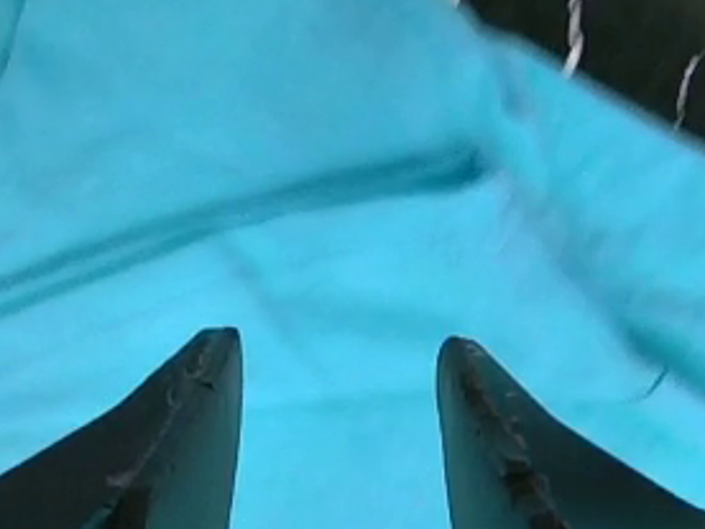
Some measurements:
Input: Report the depth value at the spot at pixel [374, 162]. Report lengths in centimetres. Use a full sentence.
Output: In camera coordinates, the spot at pixel [374, 162] has a depth of 23.6cm.
Input: What is the distance between the camera and the spot at pixel [157, 361]? Report lengths in centimetres. Use a full sentence.
Output: Along the camera's viewing axis, the spot at pixel [157, 361] is 24.3cm out.
Input: Next, the distance between the spot at pixel [157, 361] and the spot at pixel [374, 162]. Report lengths in centimetres. Reply in plain English.
Output: Straight-line distance, the spot at pixel [157, 361] to the spot at pixel [374, 162]: 7.2cm.
